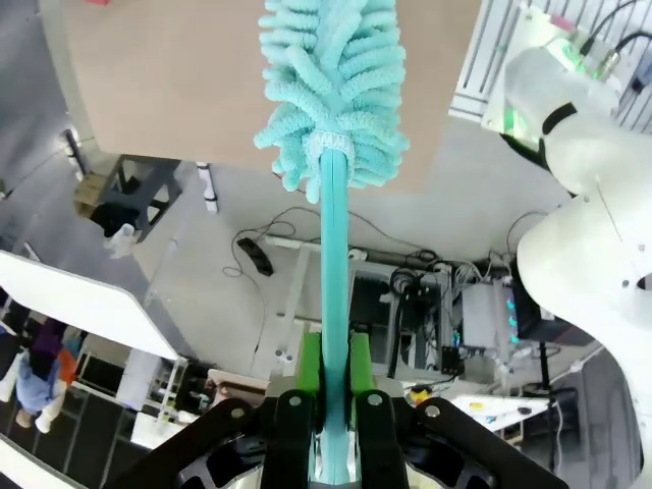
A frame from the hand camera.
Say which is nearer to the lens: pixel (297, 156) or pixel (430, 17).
pixel (297, 156)
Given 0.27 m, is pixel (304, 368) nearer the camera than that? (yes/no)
yes
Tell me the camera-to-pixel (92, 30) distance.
approximately 0.405 m
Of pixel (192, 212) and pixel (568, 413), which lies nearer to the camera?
pixel (568, 413)
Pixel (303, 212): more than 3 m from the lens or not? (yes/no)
no
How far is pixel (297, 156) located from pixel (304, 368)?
approximately 0.080 m
